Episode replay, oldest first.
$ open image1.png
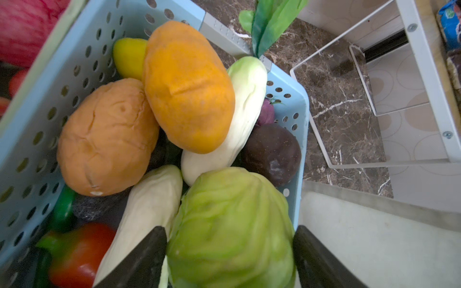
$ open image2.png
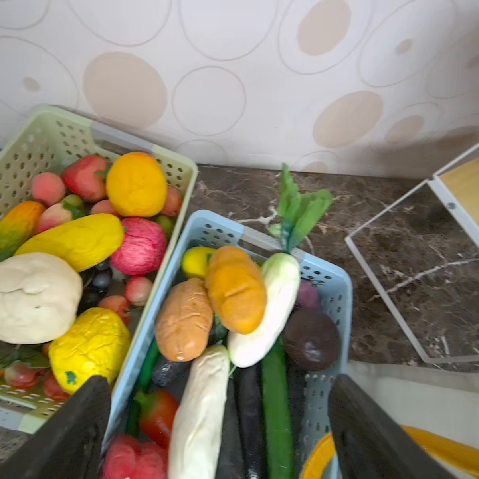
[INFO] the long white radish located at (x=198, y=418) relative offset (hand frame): Left: 1.5cm, down: 14.8cm and forward: 8.3cm
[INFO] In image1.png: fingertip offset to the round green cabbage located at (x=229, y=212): Right: 0.1cm, up: 2.3cm and back: 0.3cm
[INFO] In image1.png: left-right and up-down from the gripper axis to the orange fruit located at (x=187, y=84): Left: 2.2cm and up: 7.6cm
